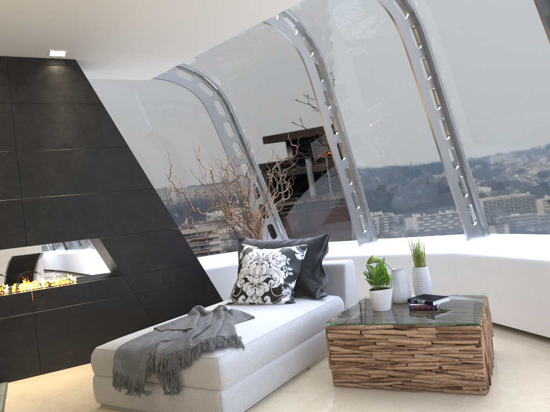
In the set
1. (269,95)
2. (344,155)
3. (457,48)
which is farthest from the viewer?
(269,95)

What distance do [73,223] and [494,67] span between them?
155 inches

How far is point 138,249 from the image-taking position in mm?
4754

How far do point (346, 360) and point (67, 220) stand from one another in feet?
9.52

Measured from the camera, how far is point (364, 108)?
5.11 m

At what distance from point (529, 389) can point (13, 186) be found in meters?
4.30

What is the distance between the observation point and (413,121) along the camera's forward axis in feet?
15.8

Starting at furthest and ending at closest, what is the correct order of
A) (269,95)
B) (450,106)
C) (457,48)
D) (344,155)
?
(269,95) → (344,155) → (450,106) → (457,48)

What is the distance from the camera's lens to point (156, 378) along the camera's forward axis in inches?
117

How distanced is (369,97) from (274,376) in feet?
10.2

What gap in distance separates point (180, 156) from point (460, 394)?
428cm

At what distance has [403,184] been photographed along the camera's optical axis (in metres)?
5.16

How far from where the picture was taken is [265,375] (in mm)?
3047

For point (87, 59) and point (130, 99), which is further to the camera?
point (130, 99)

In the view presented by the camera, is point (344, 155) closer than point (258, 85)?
Yes

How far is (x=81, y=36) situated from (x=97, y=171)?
4.10 ft

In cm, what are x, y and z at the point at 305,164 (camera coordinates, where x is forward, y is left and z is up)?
(588, -38, 51)

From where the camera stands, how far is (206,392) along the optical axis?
274 cm

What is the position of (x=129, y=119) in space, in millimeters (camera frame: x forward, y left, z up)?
(5723, 1752, 1036)

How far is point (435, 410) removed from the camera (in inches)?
104

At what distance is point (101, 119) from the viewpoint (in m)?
4.68

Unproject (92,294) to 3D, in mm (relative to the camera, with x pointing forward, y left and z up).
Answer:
(4520, 1736, -838)
